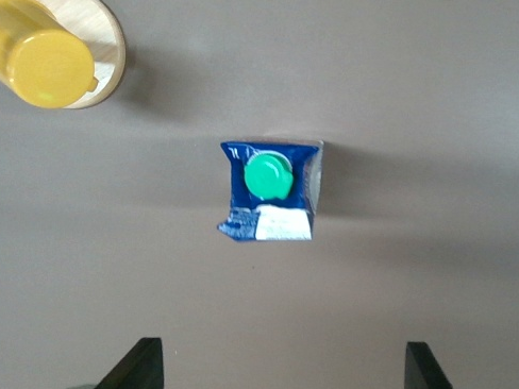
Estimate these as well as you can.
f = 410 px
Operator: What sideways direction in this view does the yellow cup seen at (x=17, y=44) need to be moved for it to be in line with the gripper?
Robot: right
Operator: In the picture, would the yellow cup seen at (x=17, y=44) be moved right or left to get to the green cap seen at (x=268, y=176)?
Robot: right
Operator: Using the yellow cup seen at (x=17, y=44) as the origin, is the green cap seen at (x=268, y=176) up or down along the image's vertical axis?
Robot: down
